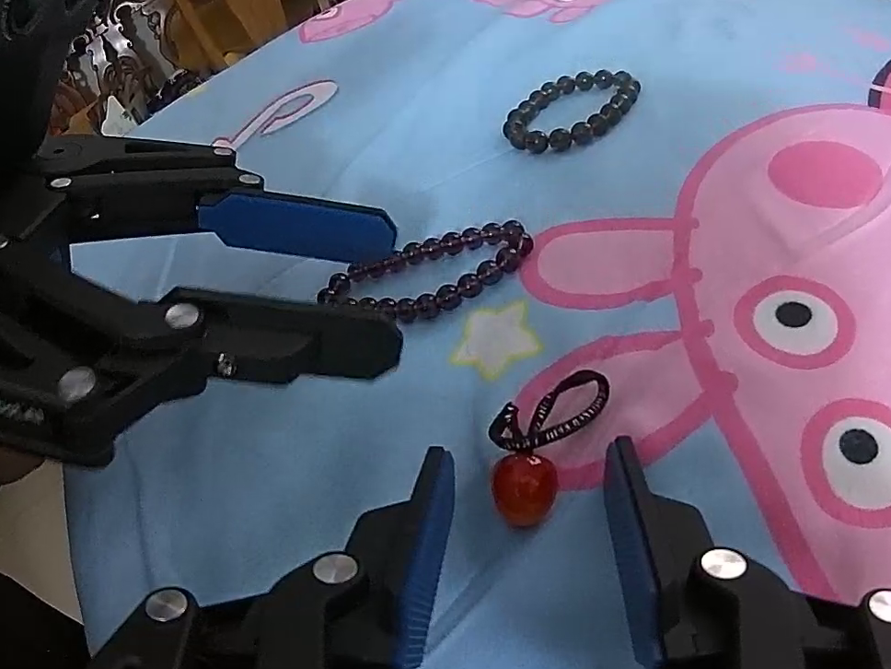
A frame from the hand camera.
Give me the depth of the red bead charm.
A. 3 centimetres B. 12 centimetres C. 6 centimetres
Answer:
B.
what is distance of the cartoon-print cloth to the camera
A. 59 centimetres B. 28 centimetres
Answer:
B.
